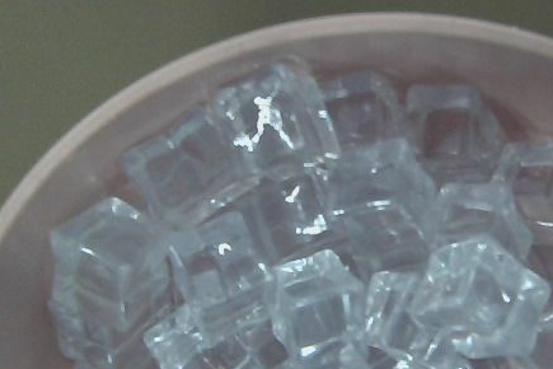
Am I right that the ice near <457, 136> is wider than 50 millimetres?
No.
